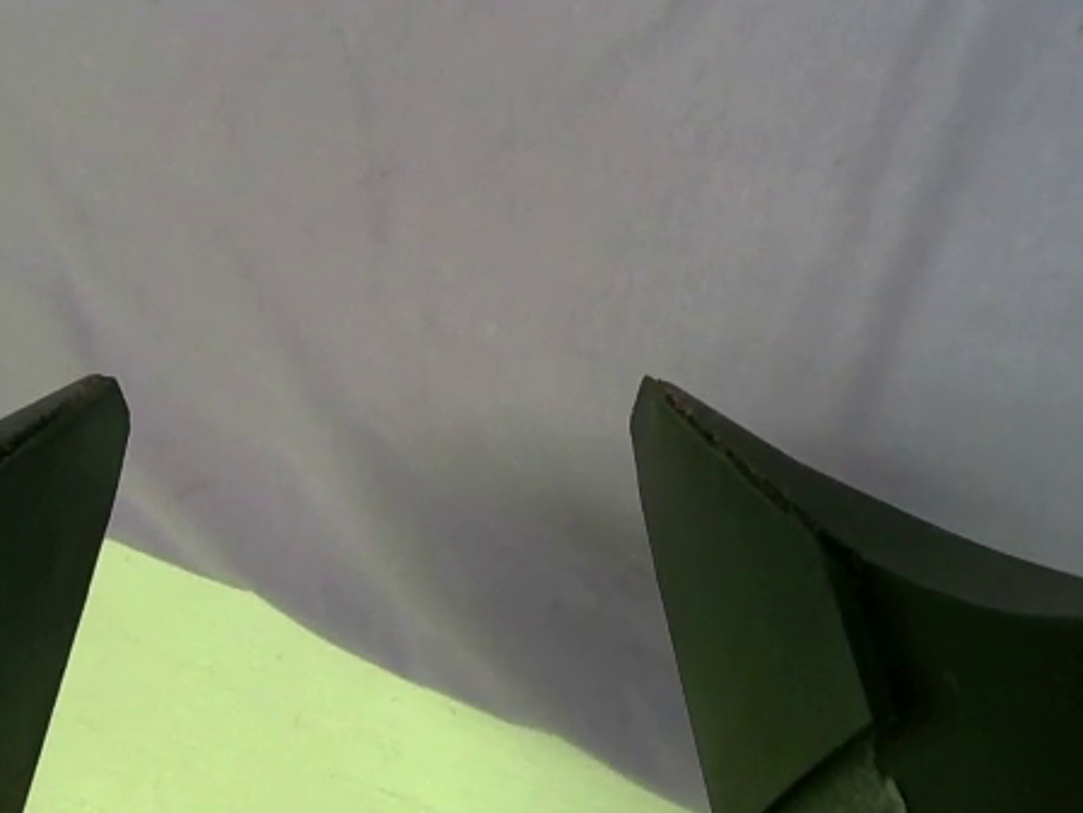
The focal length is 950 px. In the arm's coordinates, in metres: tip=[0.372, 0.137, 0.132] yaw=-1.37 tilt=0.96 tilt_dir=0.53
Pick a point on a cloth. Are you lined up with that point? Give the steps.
Cloth: pixel (377, 83)
Where the gripper would land if it went straight down: (575, 359)
Error right in the image ≈ -0.059 m
Error up in the image ≈ 0.079 m
Image right, in the arm's axes = (cos(yaw), sin(yaw)) = (cos(-1.37), sin(-1.37)) = (0.199, -0.980)
Image up, in the arm's axes = (-sin(yaw), cos(yaw)) = (0.980, 0.199)
Move = error right * image right + error up * image up = -0.059 * (0.199, -0.980) + 0.079 * (0.980, 0.199) = (0.066, 0.074) m
Target = tip + move = (0.372, 0.137) + (0.066, 0.074) = (0.438, 0.211) m
Length of the move = sqrt(0.066^2 + 0.074^2) = 0.099 m
Lined up (within 0.02 m)? 0.099 >= 0.02, so no
